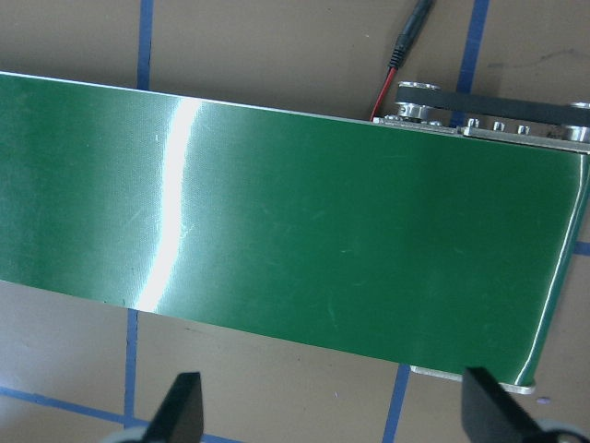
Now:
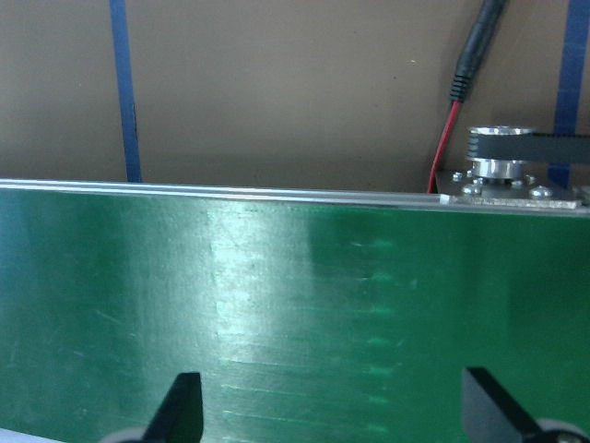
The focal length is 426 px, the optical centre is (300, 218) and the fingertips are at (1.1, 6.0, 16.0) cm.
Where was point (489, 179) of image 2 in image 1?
[408, 118]
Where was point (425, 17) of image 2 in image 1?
[378, 6]
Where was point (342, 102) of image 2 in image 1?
[314, 59]
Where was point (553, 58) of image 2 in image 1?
[459, 47]
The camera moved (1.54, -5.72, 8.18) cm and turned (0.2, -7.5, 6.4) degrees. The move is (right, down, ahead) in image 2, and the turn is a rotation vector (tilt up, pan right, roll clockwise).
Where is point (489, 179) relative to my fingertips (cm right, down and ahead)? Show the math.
In image 1: (408, 118)
Lens distortion: small
With the camera's turn undone = (408, 118) rotated by (-0.2, 7.5, -6.4) degrees = (457, 100)
Parallax in y = 100 - 179 = -79 px
Pixels from centre = 100 - 218 = -118 px
Depth = (focal length * move down - pixels from centre * move ahead) / parallax = (426 * (-5.72) - (-118) * 8.18) / (-79) = (-2436.72 - (-965.24)) / (-79) = -1471.48 / (-79) = 18.6 cm
Right of the camera = (x - centre x) * depth / focal length = (489 - 300) * 18.6 / 426 = 8.3 cm
Down from the camera = (y - centre y) * depth / focal length = (179 - 218) * 18.6 / 426 = -1.7 cm
Offset = (right, down, depth) - fingertips = (8.3, -1.7, 18.6) - (1.1, 6.0, 16.0) = (7.2, -7.7, 2.6) cm
Between the fingers? no
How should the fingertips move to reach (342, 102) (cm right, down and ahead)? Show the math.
In image 1: (314, 59)
Lens distortion: small
With the camera's turn undone = (314, 59) rotated by (-0.2, 7.5, -6.4) degrees = (352, 55)
Parallax in y = 55 - 102 = -47 px
Pixels from centre = 55 - 218 = -163 px
Depth = (focal length * move down - pixels from centre * move ahead) / parallax = (426 * (-5.72) - (-163) * 8.18) / (-47) = (-2436.72 - (-1333.34)) / (-47) = -1103.38 / (-47) = 23.5 cm
Right of the camera = (x - centre x) * depth / focal length = (342 - 300) * 23.5 / 426 = 2.3 cm
Down from the camera = (y - centre y) * depth / focal length = (102 - 218) * 23.5 / 426 = -6.4 cm
Offset = (right, down, depth) - fingertips = (2.3, -6.4, 23.5) - (1.1, 6.0, 16.0) = (1.2, -12.4, 7.5) cm
Between the fingers? no
